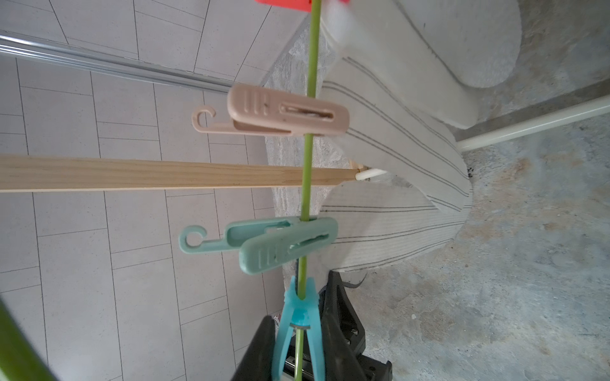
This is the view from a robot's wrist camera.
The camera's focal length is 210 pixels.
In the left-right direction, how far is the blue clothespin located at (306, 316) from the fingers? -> 4mm right to line up with the blue clothespin located at (306, 316).
